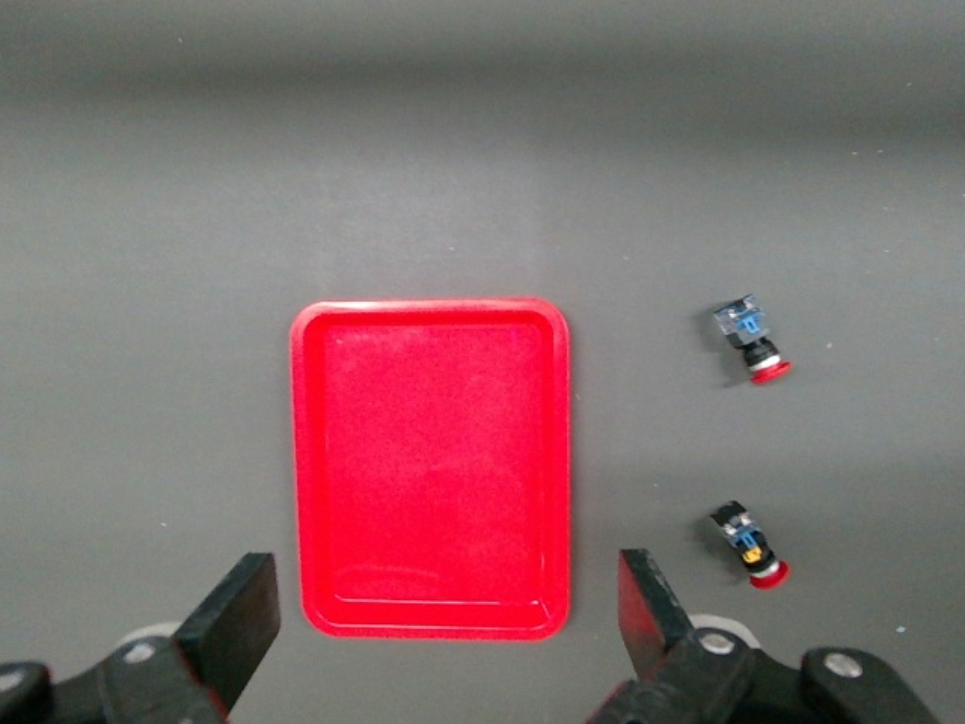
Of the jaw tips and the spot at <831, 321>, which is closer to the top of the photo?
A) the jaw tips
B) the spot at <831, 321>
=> B)
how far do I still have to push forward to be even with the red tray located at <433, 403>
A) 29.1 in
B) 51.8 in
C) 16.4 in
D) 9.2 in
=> C)
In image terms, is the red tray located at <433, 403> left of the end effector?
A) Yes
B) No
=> A)
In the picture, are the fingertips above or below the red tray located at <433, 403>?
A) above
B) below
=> B)
